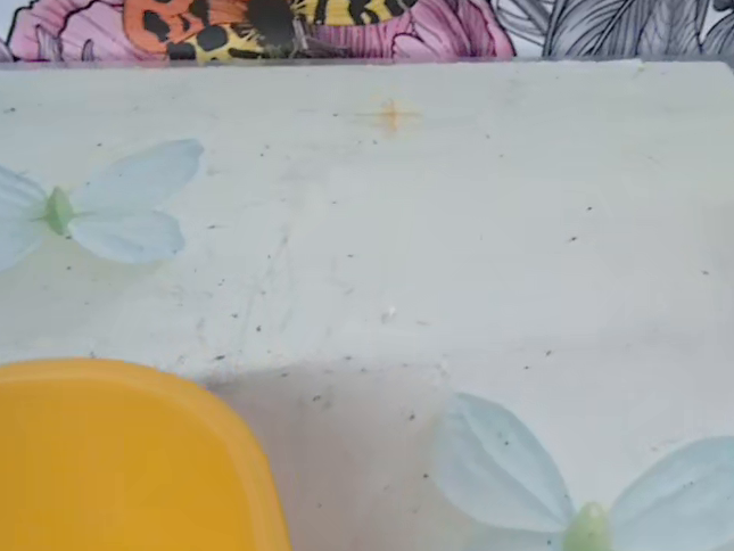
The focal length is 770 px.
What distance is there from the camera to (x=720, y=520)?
207mm

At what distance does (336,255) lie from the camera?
0.312 metres

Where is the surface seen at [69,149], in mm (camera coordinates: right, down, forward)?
(-118, -49, 376)

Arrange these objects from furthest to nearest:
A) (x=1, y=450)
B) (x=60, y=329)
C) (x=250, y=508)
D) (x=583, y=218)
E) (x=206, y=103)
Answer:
(x=206, y=103)
(x=583, y=218)
(x=60, y=329)
(x=1, y=450)
(x=250, y=508)

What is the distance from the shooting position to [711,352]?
0.257 metres

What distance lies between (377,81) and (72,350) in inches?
7.94

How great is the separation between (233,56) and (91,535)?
325mm

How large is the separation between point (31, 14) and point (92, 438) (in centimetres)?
33.6

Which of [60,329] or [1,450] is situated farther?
[60,329]

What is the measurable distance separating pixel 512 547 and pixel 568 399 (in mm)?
57

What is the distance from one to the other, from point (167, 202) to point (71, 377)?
0.173 metres

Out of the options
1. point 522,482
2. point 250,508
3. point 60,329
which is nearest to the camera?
point 250,508

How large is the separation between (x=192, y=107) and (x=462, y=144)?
127mm

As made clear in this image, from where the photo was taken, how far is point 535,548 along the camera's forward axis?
20.8 centimetres

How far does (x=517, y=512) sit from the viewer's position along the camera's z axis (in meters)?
0.217

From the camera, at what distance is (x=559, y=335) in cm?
27.0

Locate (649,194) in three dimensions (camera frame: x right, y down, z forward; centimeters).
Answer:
(12.9, -3.5, 33.2)

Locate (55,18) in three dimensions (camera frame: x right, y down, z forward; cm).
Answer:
(-15.1, -12.3, 46.4)

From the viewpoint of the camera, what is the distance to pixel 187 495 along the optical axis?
0.184m

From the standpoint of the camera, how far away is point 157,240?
32.7 centimetres

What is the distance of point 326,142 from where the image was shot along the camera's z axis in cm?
37.4

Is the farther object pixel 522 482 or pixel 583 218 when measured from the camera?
pixel 583 218

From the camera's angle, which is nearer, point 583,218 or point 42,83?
point 583,218
